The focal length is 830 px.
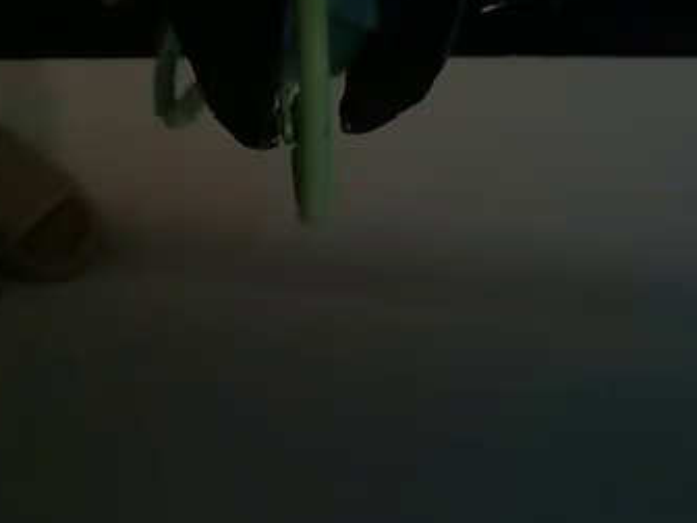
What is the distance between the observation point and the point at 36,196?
782 millimetres

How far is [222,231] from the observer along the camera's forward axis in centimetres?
81.7

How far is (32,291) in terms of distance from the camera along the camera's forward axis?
728mm

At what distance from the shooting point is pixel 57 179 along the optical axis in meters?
0.807

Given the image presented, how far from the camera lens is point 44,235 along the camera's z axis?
0.783 metres

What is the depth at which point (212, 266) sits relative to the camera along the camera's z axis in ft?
2.681

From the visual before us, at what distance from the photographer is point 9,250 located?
760mm

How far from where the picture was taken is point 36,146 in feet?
2.742

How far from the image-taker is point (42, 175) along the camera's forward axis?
0.800 meters

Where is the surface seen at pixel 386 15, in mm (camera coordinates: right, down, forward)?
(3, -22, 75)

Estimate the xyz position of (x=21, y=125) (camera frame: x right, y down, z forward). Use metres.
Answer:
(-0.349, -0.145, 0.836)

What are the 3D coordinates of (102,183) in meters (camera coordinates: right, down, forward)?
(-0.257, -0.081, 0.832)
